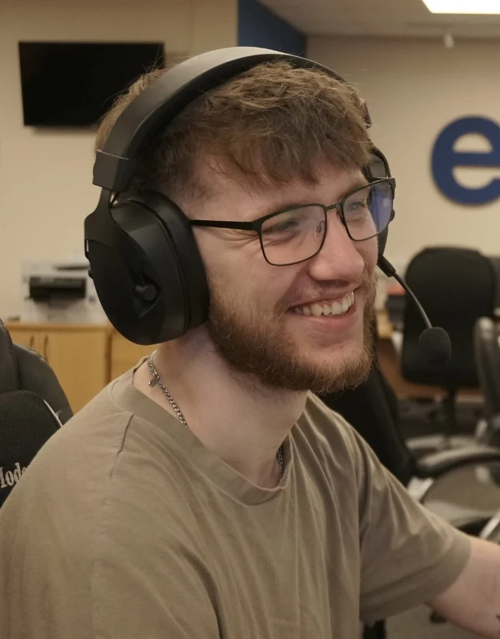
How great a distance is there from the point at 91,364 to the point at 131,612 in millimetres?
3213

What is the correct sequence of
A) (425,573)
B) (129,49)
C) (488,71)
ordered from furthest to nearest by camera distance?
(488,71) → (129,49) → (425,573)

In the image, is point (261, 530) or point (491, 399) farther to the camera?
point (491, 399)

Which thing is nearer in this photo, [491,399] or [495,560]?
[495,560]

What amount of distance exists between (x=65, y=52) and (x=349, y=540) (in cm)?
392

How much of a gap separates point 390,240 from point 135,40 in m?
2.28

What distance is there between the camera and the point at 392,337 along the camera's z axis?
14.0 ft

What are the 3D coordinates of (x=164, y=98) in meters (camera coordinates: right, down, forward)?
(-0.09, -0.23, 0.74)

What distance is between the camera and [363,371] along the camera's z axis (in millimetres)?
835

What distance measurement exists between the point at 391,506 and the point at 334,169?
512mm

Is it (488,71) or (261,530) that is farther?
(488,71)

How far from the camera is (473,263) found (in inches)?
149

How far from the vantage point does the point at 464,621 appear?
1022 millimetres

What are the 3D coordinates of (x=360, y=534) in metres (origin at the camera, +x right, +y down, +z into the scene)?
(0.16, 0.31, 1.03)

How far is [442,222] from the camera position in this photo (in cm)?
543

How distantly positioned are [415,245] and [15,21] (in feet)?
10.4

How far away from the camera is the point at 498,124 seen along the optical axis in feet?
17.3

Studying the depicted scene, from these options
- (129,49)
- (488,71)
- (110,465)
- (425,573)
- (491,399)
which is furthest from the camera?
(488,71)

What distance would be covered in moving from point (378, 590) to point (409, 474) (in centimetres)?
72

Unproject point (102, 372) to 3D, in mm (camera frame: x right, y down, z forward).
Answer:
(-777, 278, 3752)

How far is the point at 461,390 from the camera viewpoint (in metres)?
4.59

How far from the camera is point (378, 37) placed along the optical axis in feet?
17.3

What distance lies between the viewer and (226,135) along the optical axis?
0.78 metres
